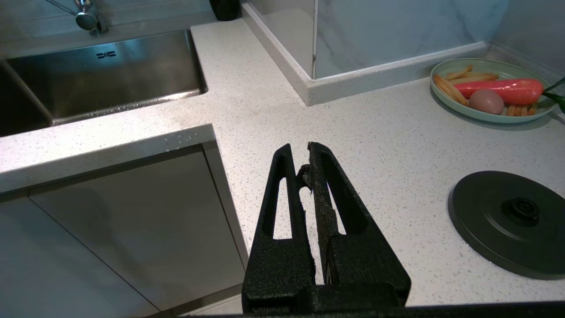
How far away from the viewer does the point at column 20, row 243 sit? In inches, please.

22.3 inches

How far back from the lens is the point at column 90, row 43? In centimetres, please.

77.3 centimetres

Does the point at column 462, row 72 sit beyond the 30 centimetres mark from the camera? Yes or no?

yes

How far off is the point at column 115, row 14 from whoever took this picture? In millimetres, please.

822 millimetres

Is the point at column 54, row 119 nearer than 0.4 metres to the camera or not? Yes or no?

no

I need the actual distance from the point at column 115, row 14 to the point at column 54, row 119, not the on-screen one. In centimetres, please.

36.8 centimetres

